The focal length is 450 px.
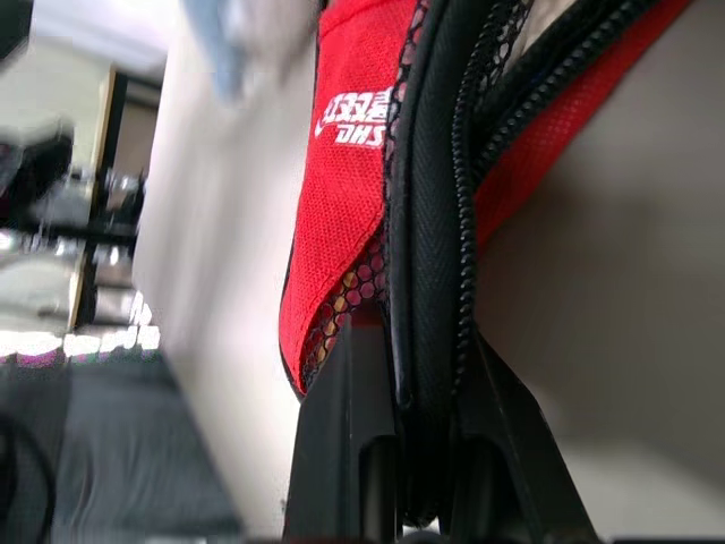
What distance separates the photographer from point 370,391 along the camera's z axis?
0.063m

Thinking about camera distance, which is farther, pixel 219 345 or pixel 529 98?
pixel 219 345

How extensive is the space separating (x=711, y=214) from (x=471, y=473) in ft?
0.209

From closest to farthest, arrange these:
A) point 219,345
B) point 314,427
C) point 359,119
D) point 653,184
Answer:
point 314,427 < point 653,184 < point 359,119 < point 219,345

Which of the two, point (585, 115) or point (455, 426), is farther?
point (585, 115)

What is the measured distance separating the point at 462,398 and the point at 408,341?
1.1 cm

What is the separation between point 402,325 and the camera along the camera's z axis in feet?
0.220

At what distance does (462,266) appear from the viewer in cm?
6.8

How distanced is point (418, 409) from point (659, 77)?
0.264ft

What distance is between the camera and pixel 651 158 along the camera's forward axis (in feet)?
0.286

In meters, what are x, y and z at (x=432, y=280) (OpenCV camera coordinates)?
(0.011, 0.001, 0.067)

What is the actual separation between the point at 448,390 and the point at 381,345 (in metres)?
0.013

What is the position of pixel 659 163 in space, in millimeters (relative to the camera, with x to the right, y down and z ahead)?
(59, -21, 86)

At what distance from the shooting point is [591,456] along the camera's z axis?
9.2cm

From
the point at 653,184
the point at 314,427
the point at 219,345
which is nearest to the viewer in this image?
the point at 314,427

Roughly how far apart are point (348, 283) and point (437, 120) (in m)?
0.043

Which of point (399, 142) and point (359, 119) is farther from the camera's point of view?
point (359, 119)

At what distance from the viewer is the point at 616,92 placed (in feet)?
0.283

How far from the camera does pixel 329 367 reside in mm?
69

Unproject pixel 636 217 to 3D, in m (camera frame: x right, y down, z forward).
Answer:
(0.056, -0.011, 0.089)

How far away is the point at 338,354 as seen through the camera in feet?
0.234

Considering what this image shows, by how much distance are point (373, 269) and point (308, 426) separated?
44mm

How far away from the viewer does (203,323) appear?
12.61 inches
